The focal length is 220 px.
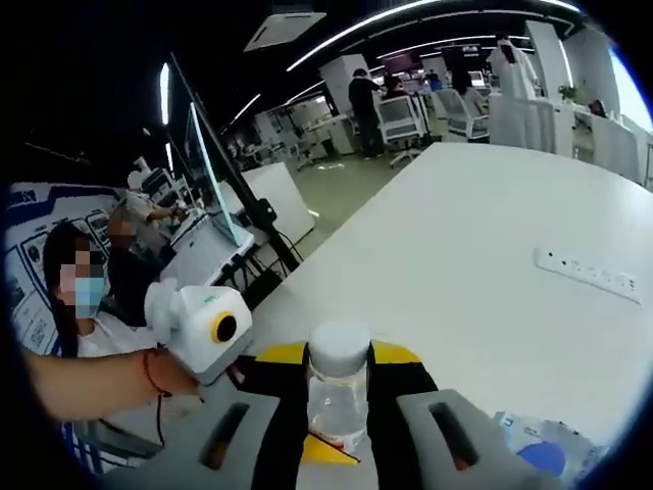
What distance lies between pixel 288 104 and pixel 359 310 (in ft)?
18.39

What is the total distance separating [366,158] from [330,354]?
3.57m

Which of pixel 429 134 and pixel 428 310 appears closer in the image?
pixel 428 310

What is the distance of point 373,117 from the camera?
106.82 inches

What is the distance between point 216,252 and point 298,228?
5.359ft

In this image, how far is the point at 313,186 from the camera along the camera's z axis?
3.14 meters

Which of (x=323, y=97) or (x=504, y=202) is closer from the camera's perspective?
(x=504, y=202)

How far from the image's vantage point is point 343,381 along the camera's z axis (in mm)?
101

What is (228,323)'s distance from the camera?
14.0 centimetres

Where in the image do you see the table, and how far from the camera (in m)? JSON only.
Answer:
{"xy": [459, 235], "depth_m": 0.368}

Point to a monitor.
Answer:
(209, 184)

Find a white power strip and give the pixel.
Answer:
(592, 274)

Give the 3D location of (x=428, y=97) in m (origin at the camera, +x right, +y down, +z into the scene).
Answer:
(2.042, -3.364, 3.597)

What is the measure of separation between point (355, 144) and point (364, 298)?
3.80 m

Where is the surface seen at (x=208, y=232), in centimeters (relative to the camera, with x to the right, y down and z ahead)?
(-32.7, -4.2, 48.3)

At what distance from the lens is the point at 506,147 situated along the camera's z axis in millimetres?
563

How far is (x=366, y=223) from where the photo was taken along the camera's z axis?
519 mm

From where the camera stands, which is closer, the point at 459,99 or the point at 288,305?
the point at 288,305

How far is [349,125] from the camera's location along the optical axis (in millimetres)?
3387

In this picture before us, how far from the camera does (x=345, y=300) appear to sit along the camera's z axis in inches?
14.35
